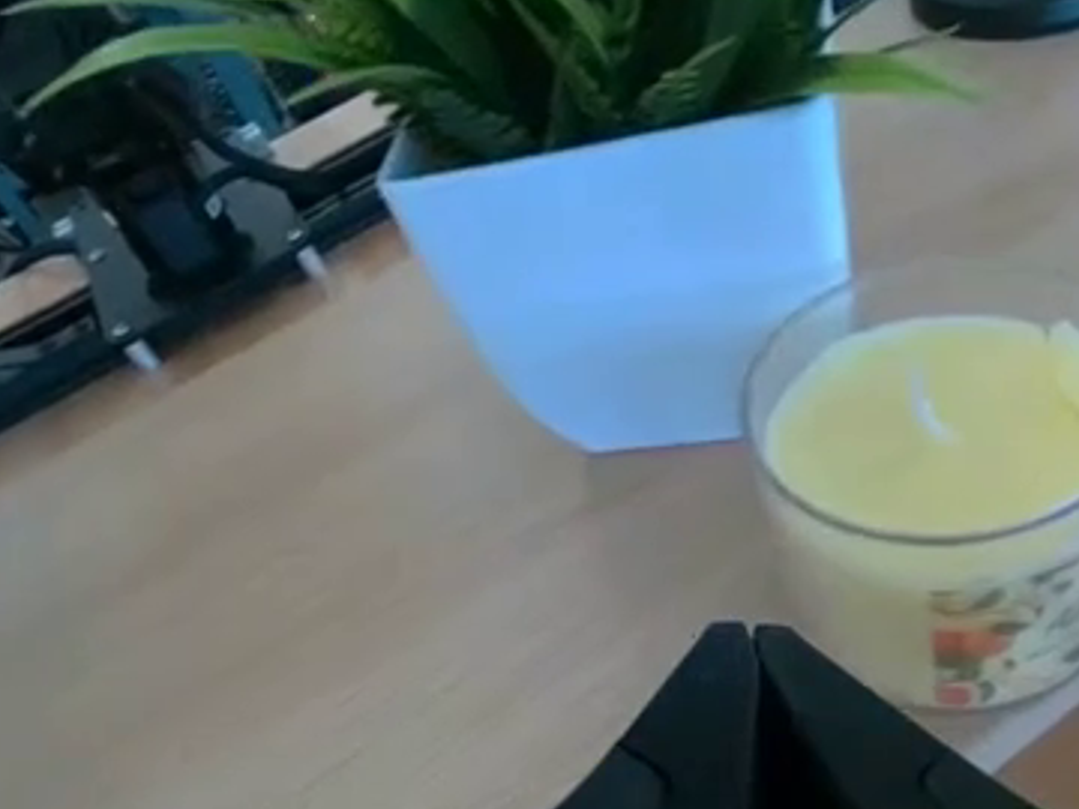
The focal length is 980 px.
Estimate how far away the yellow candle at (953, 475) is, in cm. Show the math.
Physical span ≈ 5.6 cm
Endpoints: (953, 319), (953, 705)
Span in pixels = 705 - 319 = 386 px
Depth = focal length · physical span / span in pixels = 980 · 5.6 / 386 = 14.2 cm
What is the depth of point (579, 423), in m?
0.182
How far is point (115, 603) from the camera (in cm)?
20.0
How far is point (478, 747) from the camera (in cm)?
15.6
